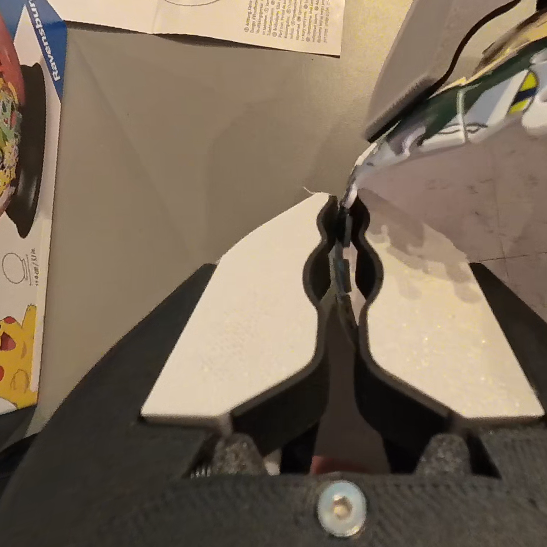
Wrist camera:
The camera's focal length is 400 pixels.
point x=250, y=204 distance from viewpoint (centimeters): 20.7
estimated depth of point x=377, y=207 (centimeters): 11.0
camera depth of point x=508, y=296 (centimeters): 7.9
